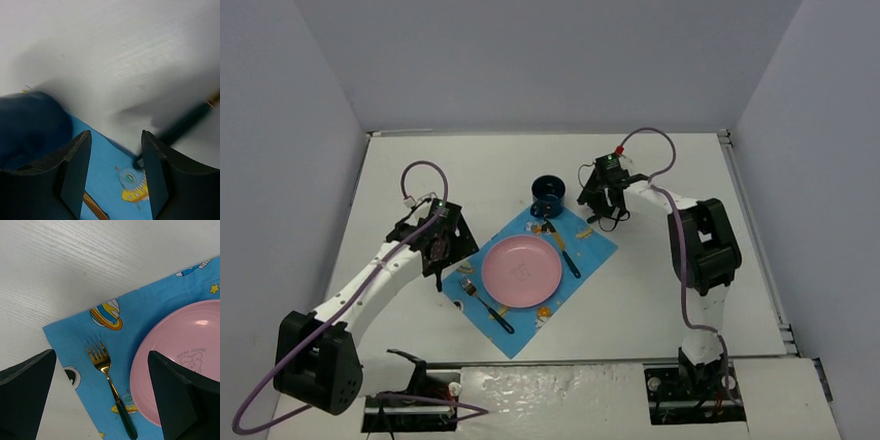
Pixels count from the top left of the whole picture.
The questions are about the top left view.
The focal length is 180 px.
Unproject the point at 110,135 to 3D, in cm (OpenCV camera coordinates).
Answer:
(0.1, 2.6, 18.4)

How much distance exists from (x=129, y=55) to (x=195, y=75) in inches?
2.16

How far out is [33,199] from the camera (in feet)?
0.185

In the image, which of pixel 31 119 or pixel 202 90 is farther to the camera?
pixel 31 119

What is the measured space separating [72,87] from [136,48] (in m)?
0.078

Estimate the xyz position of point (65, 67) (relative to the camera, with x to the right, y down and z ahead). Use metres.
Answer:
(-0.045, -0.042, 0.184)

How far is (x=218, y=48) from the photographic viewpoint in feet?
0.399

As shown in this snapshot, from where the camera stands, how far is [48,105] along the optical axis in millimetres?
184

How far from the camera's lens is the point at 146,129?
0.540 ft

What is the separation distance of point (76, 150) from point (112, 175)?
110 millimetres

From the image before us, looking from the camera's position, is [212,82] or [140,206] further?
[140,206]

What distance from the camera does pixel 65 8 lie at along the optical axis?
16.4 cm

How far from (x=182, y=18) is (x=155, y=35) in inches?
0.84

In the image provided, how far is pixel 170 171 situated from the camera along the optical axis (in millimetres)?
68

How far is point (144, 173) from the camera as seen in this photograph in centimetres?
17.8

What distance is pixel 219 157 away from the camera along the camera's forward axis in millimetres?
143

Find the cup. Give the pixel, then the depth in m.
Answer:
[16, 124], 0.145 m

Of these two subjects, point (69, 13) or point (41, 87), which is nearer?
point (69, 13)
